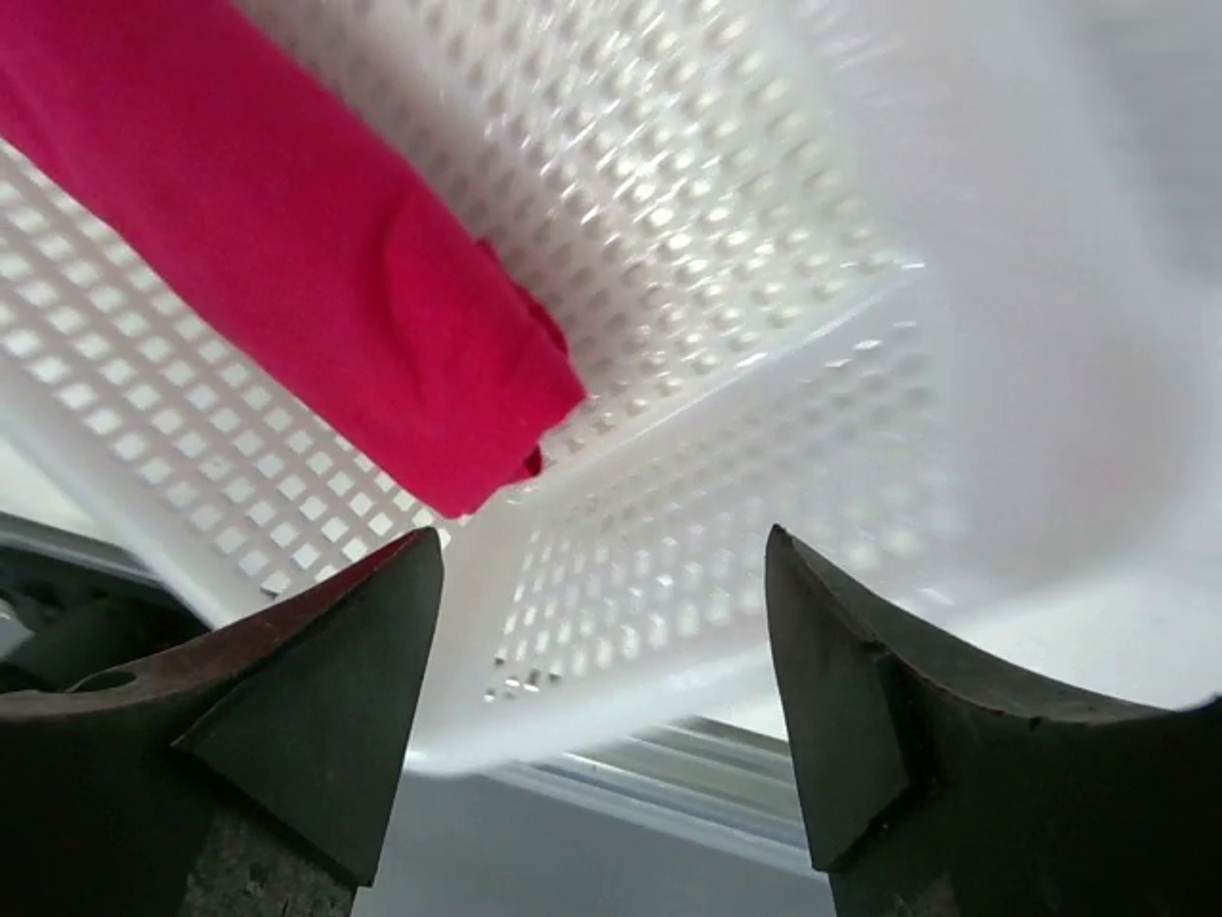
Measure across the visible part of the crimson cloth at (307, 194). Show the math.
Actual size ~ 7.6 cm
Edge pixels: (200, 312), (367, 129)
Apparent size = sqrt((367 - 200)**2 + (312 - 129)**2) = 248 px
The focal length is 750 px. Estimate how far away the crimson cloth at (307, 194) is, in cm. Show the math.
Distance from the camera = focal length * actual size / apparent size = 750 * 7.6 / 248 = 23.0 cm
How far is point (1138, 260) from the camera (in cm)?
20.7
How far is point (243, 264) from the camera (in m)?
0.215
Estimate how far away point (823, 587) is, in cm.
11.1
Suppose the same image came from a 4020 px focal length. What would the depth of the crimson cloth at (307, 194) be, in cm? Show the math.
Distance from the camera = focal length * actual size / apparent size = 4020 * 7.6 / 248 = 123.2 cm
